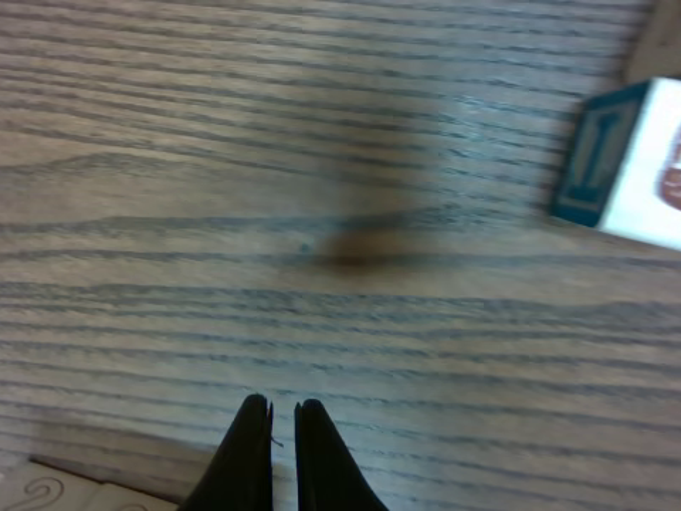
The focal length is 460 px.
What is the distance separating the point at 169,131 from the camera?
0.127 meters

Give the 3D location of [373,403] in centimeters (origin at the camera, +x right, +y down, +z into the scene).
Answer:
(0.9, 4.3, 13.6)

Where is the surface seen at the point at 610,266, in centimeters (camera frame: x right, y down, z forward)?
(6.9, 0.3, 12.4)

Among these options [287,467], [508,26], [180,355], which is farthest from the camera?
[180,355]

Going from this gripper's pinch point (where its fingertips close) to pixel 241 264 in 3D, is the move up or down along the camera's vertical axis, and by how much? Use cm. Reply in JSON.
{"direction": "up", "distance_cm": 3.2}

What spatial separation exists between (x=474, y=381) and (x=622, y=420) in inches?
1.57

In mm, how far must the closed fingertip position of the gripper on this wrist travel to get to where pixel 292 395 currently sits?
44

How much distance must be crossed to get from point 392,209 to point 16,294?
0.402ft

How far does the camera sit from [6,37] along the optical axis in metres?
0.125

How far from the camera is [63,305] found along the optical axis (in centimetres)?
13.9

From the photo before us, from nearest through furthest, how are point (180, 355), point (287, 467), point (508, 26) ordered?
point (287, 467)
point (508, 26)
point (180, 355)

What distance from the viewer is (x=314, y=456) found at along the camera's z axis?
2.74 inches

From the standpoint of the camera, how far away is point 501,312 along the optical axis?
0.128 meters

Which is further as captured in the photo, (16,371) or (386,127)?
(16,371)

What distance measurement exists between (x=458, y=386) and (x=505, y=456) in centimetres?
2.5

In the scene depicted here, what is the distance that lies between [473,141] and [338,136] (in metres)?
0.035

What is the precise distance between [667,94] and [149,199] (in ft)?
0.405

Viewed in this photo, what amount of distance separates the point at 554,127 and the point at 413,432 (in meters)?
0.091

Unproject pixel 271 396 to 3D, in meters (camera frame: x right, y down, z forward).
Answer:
(-0.021, 0.043, 0.139)

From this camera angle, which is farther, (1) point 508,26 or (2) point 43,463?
(2) point 43,463

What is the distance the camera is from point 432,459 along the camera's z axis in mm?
138

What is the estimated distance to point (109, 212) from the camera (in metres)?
0.132

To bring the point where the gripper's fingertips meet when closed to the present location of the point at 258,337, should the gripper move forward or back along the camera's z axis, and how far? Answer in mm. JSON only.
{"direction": "forward", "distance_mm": 41}

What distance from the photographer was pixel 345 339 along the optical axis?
133 mm

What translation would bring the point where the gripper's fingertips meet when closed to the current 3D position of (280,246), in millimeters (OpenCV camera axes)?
(-8, -37, 35)

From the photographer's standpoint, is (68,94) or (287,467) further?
(68,94)

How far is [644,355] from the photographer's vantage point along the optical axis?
0.127m
